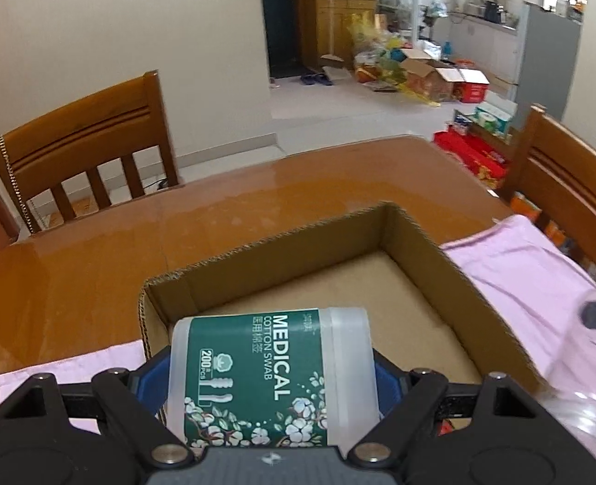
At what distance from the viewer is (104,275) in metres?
0.366

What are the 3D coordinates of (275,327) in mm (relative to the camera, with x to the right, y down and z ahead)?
(-9, 32, 127)

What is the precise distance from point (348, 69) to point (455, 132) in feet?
7.205

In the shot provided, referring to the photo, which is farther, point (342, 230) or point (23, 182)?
point (23, 182)

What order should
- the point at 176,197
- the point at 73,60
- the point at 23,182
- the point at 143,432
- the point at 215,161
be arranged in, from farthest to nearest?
the point at 215,161 > the point at 73,60 > the point at 23,182 > the point at 176,197 > the point at 143,432

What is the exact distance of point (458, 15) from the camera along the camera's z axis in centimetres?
347.7

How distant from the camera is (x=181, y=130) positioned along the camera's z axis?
6.136 feet

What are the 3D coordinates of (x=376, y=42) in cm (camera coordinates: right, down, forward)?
(85.0, -211.1, 311.5)

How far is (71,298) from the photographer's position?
34.0 centimetres

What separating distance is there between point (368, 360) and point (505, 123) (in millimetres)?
1878

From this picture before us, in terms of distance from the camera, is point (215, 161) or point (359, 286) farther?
point (215, 161)

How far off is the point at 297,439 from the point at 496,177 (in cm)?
152.0

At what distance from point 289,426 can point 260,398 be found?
0.014 meters

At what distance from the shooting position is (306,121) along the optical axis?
2.416m

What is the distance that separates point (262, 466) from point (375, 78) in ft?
11.721

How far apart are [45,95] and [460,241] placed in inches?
77.91

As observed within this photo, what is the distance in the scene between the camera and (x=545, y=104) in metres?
1.515

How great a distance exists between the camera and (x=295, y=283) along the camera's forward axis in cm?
33.7

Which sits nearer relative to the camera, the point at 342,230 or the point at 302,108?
the point at 342,230

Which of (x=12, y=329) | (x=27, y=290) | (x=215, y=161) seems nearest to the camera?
(x=12, y=329)

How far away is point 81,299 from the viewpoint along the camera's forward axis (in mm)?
339

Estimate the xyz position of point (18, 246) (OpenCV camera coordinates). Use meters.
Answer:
(-0.442, -0.004, 0.414)

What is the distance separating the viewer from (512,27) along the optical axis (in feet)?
10.056
